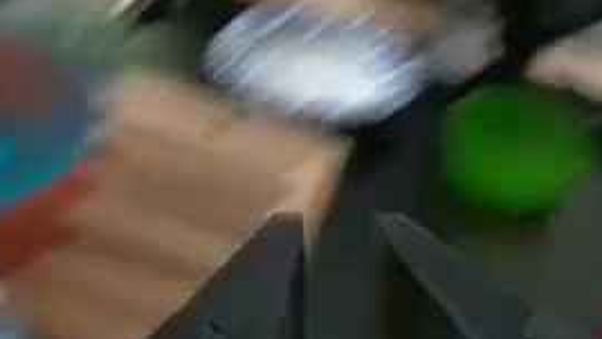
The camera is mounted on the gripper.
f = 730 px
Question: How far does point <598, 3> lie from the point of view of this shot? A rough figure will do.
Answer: 34 cm

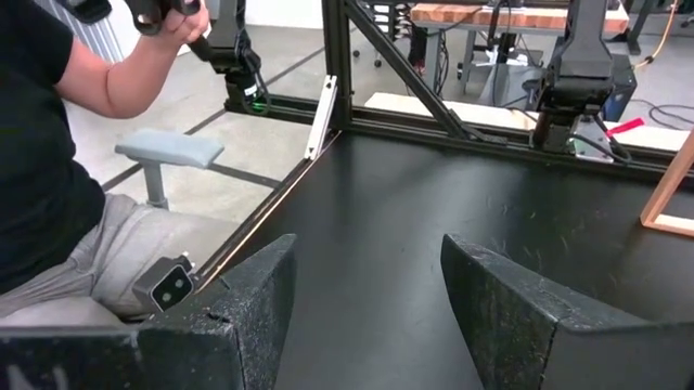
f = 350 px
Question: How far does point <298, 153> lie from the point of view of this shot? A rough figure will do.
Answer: 218 cm

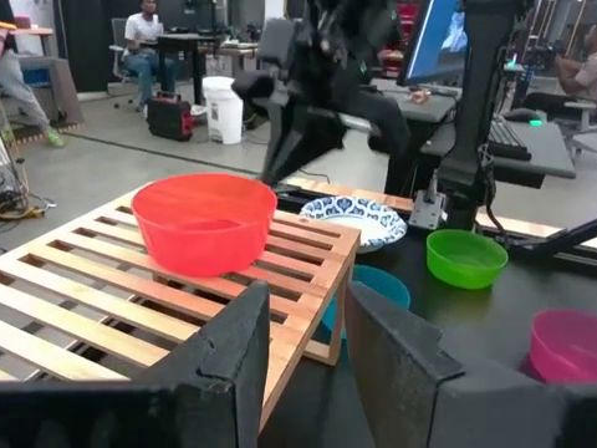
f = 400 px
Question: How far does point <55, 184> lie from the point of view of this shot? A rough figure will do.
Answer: 295 cm

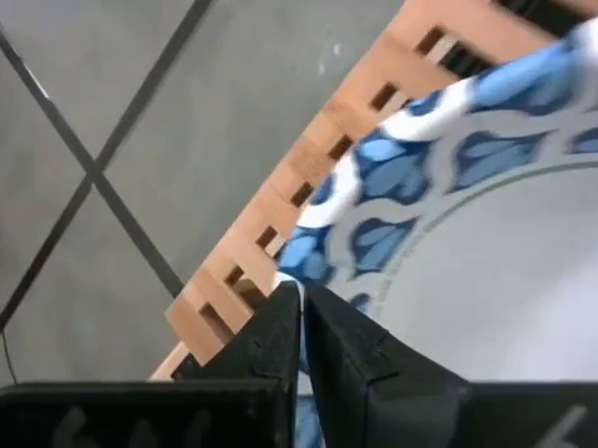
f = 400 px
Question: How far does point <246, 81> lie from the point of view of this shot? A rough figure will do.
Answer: 129 cm

